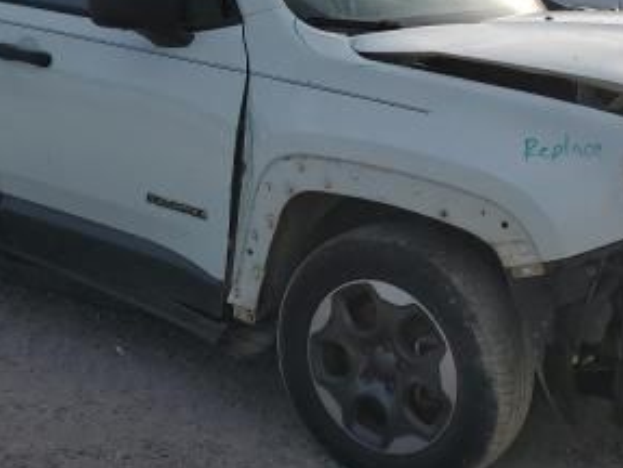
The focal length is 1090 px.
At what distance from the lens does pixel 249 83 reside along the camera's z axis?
3340 millimetres

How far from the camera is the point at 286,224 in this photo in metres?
3.38

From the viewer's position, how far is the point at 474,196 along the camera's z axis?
2.91 m

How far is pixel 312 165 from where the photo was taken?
320cm

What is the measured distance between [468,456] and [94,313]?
2.06 metres

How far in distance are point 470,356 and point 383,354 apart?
1.05ft

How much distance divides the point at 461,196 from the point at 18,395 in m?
1.87

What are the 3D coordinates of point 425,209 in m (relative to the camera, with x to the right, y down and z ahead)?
(0.31, -0.07, 3.01)

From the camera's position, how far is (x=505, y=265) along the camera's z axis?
292 cm

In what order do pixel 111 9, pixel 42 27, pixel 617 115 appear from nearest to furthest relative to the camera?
pixel 617 115 < pixel 111 9 < pixel 42 27

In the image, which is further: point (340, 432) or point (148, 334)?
point (148, 334)

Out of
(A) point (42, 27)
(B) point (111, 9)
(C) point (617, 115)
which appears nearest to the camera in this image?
(C) point (617, 115)

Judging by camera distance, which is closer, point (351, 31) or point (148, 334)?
point (351, 31)

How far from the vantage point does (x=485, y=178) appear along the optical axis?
2864mm

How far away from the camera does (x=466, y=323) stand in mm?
3000

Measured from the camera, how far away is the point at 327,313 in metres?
3.29

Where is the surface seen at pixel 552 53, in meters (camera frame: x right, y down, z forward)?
(0.68, -0.51, 3.06)

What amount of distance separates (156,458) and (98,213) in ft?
2.93

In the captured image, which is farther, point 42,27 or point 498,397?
point 42,27

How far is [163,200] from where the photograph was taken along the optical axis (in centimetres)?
363

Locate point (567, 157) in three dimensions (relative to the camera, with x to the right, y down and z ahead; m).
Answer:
(0.66, -0.20, 2.79)

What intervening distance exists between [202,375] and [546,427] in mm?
1268

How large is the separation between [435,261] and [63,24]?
165cm
